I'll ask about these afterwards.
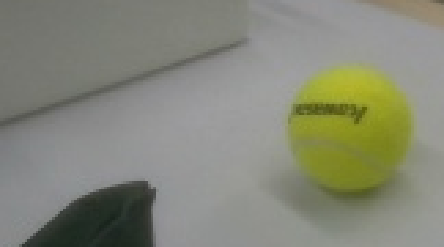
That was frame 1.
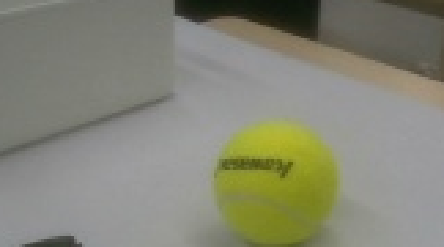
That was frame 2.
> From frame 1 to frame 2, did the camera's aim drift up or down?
up
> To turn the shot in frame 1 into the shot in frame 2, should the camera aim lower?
no
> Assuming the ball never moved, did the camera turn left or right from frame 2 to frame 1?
left
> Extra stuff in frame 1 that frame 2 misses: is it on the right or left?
left
